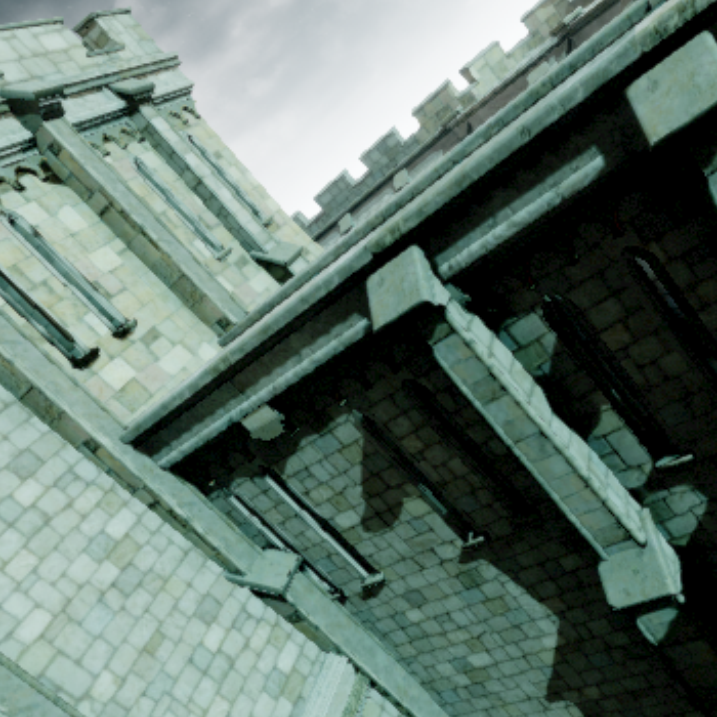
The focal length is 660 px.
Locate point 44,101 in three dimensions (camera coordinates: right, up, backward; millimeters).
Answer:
(-5160, 4324, -11686)

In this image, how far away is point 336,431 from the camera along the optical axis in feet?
29.5

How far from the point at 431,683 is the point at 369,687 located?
1.08 m

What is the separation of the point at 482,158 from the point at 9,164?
9.00m

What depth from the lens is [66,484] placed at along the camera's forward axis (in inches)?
386

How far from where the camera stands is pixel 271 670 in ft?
33.5

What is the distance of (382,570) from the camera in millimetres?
10259

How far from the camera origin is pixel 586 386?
7.24 meters

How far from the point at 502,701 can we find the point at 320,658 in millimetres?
3092

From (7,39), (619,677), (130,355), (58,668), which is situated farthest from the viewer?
(7,39)

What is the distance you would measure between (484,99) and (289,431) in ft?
59.8

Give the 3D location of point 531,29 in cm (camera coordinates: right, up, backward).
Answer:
(813, 1525, -2932)

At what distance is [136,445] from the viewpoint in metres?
10.1

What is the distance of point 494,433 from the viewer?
24.4 ft

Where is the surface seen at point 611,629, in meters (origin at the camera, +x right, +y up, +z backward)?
(3.64, -3.87, -9.02)

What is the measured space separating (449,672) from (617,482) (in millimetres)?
5128

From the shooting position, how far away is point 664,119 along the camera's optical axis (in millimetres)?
4885

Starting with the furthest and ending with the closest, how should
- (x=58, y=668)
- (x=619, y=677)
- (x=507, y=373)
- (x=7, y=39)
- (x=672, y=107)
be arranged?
(x=7, y=39) > (x=619, y=677) > (x=58, y=668) > (x=507, y=373) > (x=672, y=107)

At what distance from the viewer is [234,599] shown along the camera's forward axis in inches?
411

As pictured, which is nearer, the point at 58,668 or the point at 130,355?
the point at 58,668

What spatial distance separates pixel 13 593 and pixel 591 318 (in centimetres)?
771

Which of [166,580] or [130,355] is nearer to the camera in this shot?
[166,580]

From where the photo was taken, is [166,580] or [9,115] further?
[9,115]
